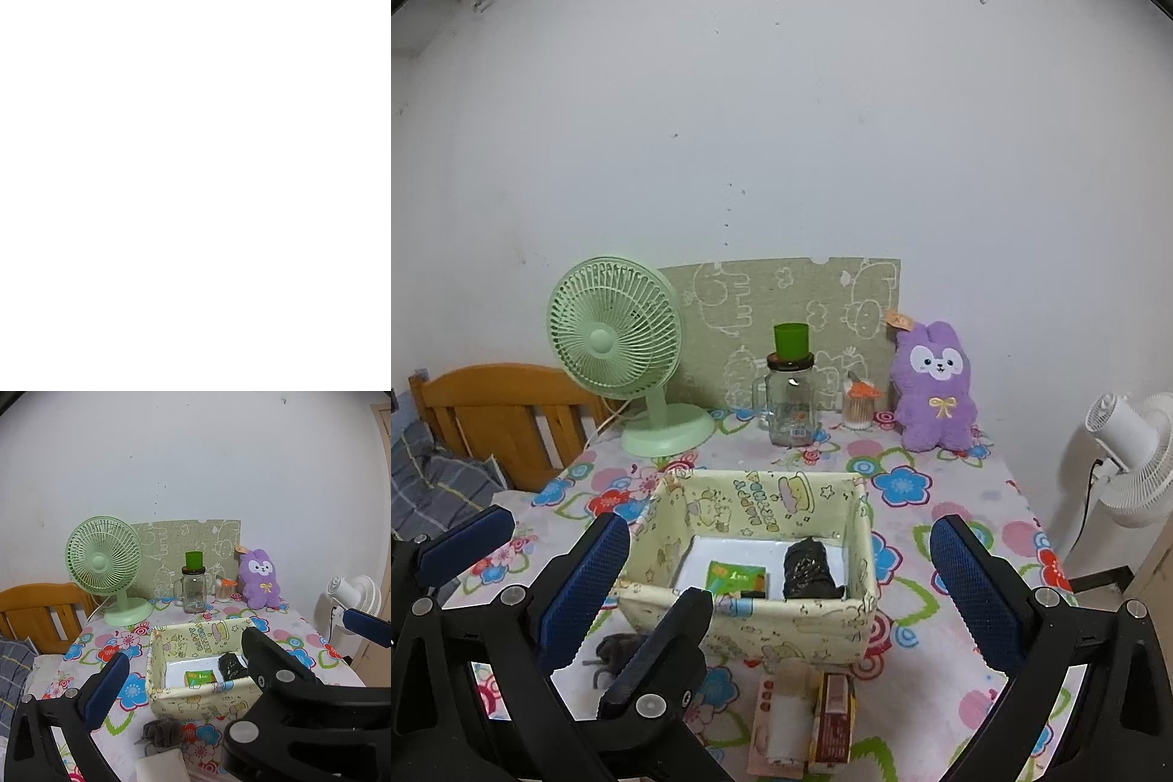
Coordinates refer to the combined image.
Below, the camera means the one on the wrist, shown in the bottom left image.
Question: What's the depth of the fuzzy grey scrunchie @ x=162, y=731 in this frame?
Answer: About 0.184 meters.

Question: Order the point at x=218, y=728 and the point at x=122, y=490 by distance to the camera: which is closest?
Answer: Going with the point at x=218, y=728.

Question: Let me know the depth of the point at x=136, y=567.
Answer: 0.459 meters.

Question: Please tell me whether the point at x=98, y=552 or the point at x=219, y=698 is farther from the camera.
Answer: the point at x=98, y=552

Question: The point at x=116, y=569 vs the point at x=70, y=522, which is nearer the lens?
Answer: The point at x=116, y=569 is in front.

